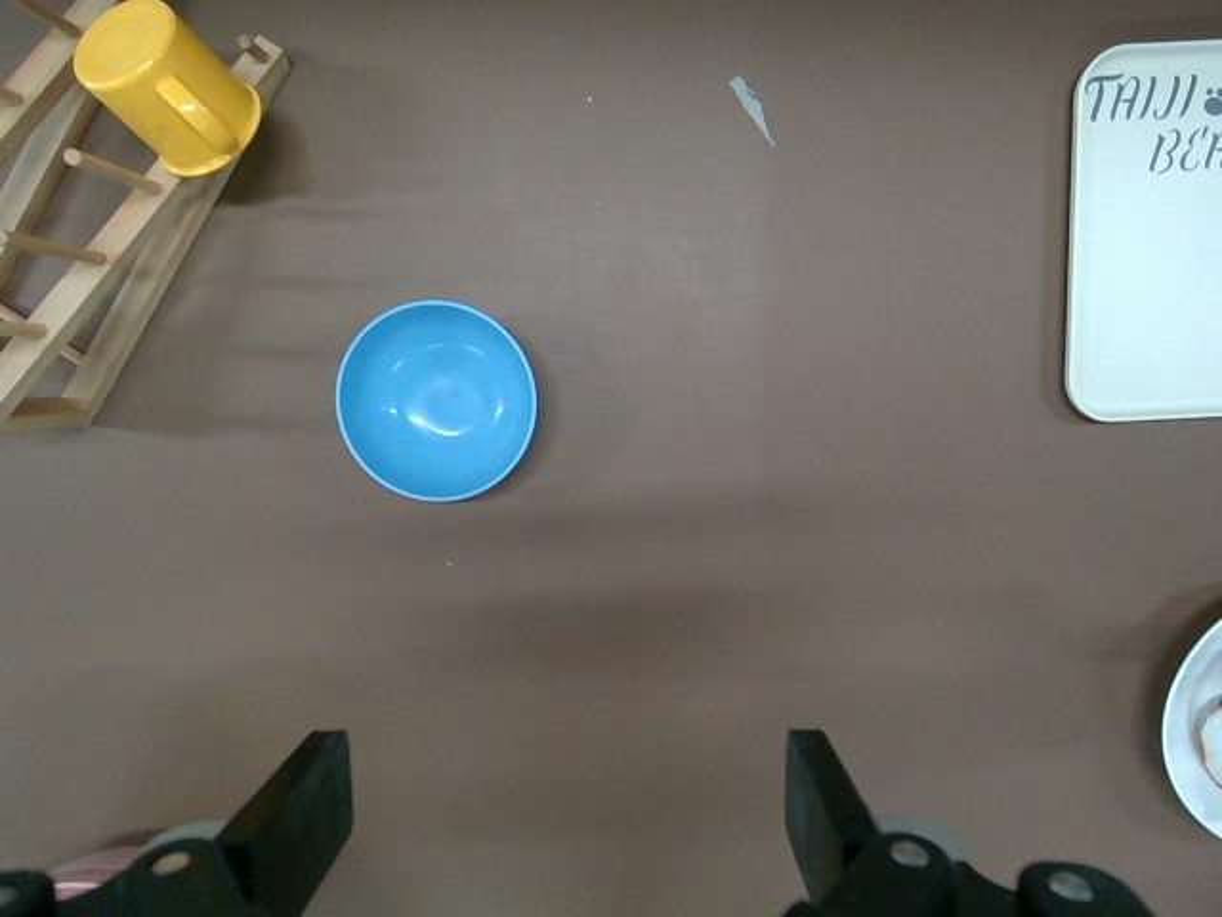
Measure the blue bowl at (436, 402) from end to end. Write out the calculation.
Actual size ≈ 13.5 cm
Opposite edges: (345, 355), (527, 446)
Apparent size = sqrt((527 - 345)^2 + (446 - 355)^2) = 203 px
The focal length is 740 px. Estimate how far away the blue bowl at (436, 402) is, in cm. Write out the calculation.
Distance = focal length * actual size / apparent size = 740 * 13.5 / 203 = 49.2 cm
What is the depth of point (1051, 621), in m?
0.57
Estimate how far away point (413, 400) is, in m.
0.53
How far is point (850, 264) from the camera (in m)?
0.54
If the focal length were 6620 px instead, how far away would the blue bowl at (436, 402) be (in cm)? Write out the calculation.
Distance = focal length * actual size / apparent size = 6620 * 13.5 / 203 = 440.2 cm
